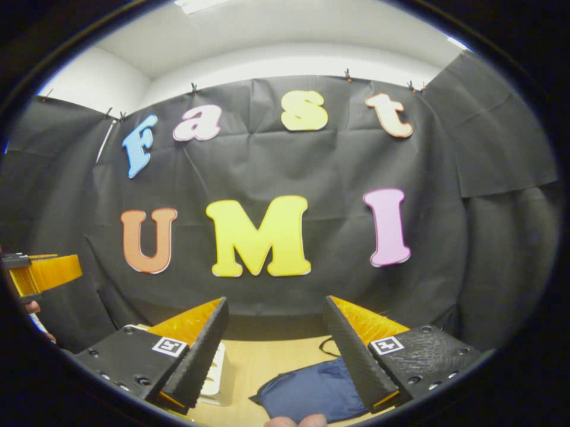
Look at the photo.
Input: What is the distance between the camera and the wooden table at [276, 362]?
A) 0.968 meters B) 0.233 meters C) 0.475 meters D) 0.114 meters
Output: C
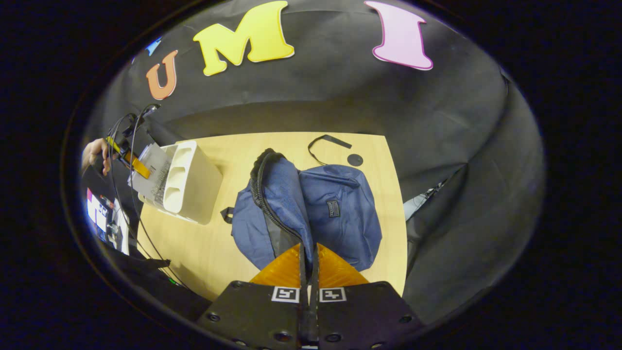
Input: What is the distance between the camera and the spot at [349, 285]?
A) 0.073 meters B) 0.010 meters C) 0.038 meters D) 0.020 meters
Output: A
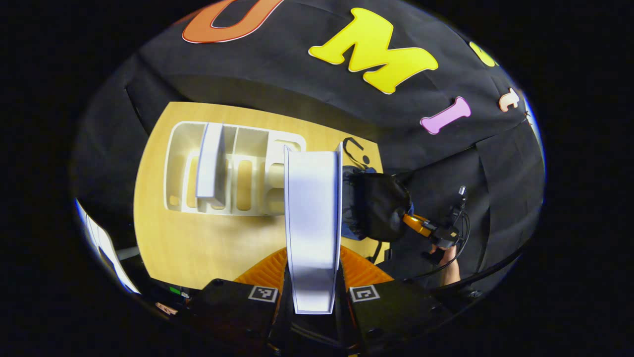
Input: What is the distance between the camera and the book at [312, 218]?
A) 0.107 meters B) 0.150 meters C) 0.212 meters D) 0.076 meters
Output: A
